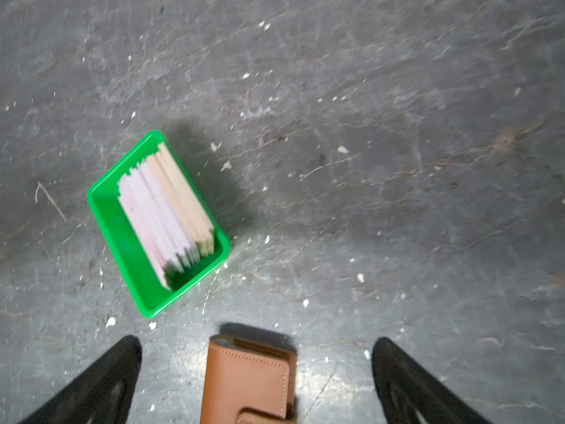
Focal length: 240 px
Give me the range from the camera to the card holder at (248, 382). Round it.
About 19 centimeters.

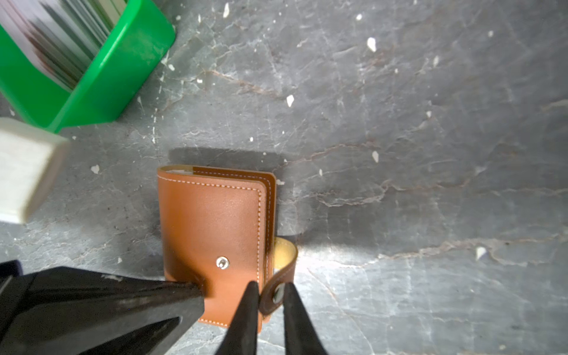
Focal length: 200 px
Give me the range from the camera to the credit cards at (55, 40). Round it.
About 9 centimeters.

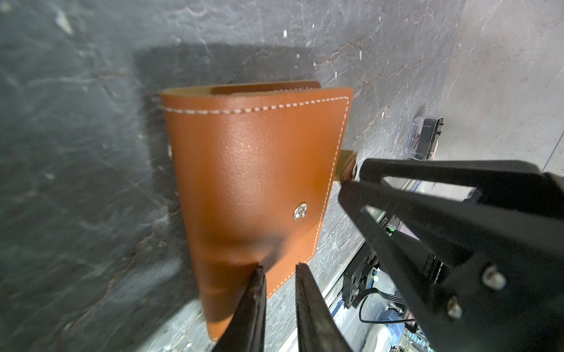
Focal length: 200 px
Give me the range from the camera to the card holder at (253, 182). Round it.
About 7 centimeters.

